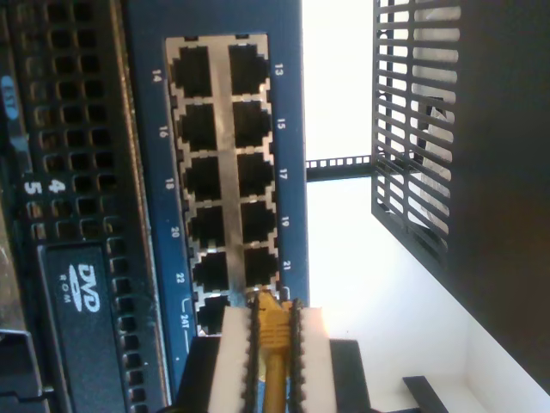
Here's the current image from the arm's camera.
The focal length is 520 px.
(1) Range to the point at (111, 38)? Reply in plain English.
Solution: Around 11.9 cm.
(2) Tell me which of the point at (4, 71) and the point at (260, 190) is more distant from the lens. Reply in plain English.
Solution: The point at (260, 190) lies farther out.
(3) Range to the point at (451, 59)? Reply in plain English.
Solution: The depth is 37.1 cm.
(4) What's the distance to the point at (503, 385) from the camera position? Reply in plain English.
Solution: Estimated at 247.1 cm.
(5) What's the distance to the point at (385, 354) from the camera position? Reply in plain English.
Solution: It's 218.7 cm away.
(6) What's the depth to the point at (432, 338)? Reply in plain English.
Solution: Maybe 221.0 cm.
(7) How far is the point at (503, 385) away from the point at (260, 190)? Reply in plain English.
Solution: Just about 268.9 cm.
